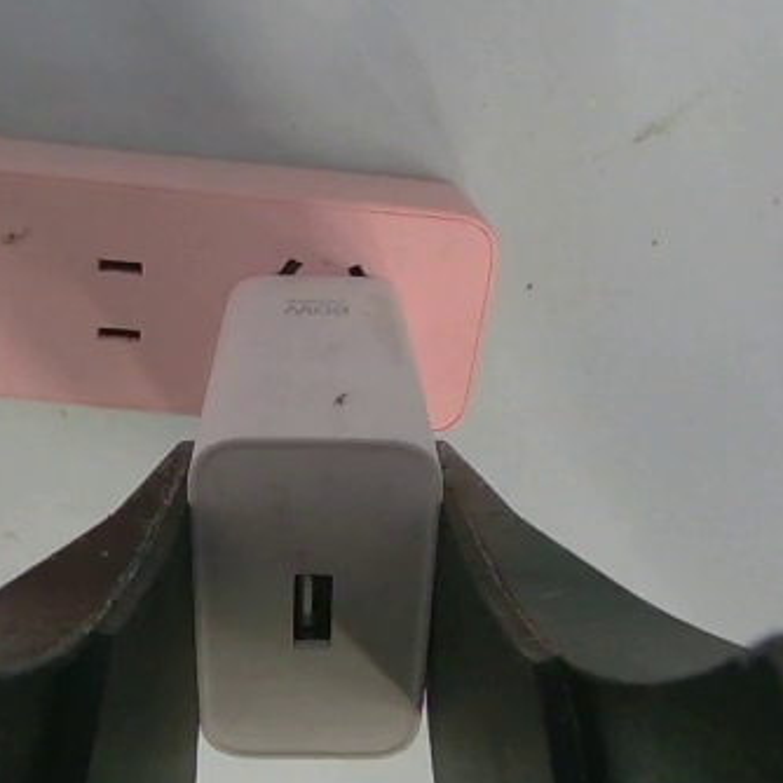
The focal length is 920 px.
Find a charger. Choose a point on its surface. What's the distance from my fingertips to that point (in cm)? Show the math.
Where the fingertips would meet: pixel (317, 466), depth ≈ 14.9 cm
Charger: pixel (317, 486), depth ≈ 11.1 cm
Ahead = object depth - fingertip depth = 11.1 - 14.9 = -3.8 cm
Right of the fingertips ≈ 0.0 cm
Down from the fingertips ≈ -0.2 cm
Straight-line distance = √(ahead² + right² + down²) = √((-3.8)² + 0.0² + (-0.2)²) = 3.8 cm
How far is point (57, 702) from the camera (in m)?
0.061
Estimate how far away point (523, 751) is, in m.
0.068
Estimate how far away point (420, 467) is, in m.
0.111
